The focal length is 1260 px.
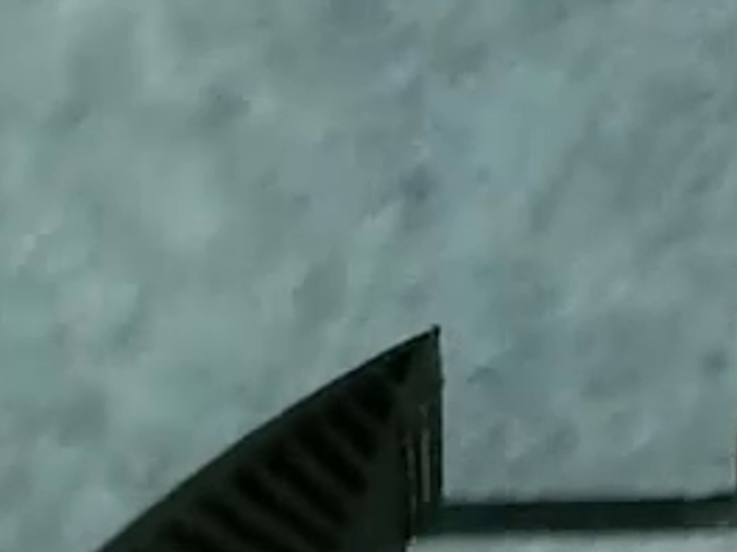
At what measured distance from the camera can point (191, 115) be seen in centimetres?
13.9

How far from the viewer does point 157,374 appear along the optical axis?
15.6cm

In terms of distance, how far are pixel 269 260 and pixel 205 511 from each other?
46 mm

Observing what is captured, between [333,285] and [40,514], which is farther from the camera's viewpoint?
[40,514]

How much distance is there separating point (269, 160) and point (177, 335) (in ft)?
0.09

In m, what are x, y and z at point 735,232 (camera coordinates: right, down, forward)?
(0.041, -0.005, 0.137)

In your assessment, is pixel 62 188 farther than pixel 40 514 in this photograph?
No

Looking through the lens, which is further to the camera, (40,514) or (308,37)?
(40,514)

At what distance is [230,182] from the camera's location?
5.62 inches

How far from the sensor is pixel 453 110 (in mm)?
135

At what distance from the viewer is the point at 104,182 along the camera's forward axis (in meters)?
0.14

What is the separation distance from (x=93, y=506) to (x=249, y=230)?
0.05 meters

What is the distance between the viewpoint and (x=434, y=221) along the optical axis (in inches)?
5.57

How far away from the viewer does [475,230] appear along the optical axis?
14.1cm

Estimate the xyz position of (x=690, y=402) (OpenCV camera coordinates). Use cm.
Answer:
(3.8, 1.5, 14.8)

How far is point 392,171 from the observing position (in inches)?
5.48

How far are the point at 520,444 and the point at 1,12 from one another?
0.08 m

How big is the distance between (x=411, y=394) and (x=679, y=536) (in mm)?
53

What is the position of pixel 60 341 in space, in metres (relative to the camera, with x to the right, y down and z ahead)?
(-0.036, 0.008, 0.156)

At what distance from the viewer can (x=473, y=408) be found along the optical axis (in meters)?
0.15

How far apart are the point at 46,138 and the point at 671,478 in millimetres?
84
